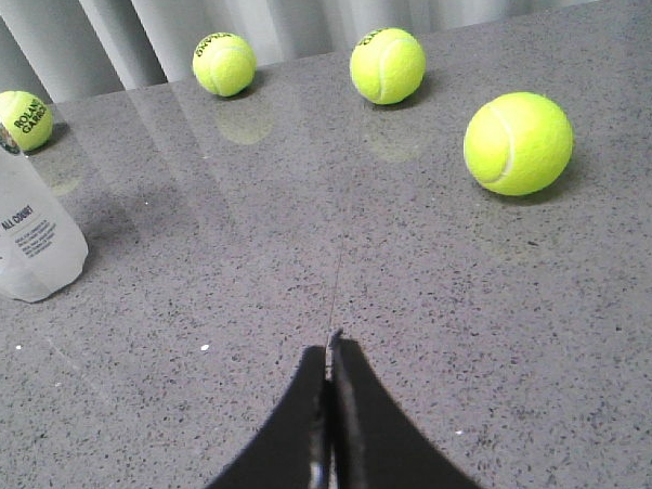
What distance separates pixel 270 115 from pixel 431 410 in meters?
0.364

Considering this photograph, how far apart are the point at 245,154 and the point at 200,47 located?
0.518ft

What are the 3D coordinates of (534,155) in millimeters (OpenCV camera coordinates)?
(127, -54, 327)

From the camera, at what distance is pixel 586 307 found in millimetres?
288

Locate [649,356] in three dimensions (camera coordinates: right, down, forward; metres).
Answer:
(0.155, 0.053, 0.260)

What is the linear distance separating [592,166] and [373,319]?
19.1 centimetres

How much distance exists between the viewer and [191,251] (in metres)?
0.406

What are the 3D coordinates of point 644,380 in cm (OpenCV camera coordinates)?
(14.8, 6.3, 25.2)

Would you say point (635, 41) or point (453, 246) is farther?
point (635, 41)

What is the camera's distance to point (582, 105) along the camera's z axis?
424mm

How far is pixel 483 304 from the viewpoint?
0.305m

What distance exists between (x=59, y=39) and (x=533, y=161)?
0.629 m

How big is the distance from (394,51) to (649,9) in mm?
266

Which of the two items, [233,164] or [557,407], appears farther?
[233,164]

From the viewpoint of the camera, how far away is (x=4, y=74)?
736 millimetres

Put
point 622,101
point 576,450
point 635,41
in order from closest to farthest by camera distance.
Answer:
point 576,450 < point 622,101 < point 635,41

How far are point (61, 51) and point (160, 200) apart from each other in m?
0.369

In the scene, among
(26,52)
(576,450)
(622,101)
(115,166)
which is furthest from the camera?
(26,52)

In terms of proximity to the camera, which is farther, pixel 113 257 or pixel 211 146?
pixel 211 146

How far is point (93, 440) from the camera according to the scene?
0.299 metres

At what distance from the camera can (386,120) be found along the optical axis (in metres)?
0.479

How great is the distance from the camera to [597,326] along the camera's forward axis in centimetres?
27.8

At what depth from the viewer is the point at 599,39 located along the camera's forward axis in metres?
0.494
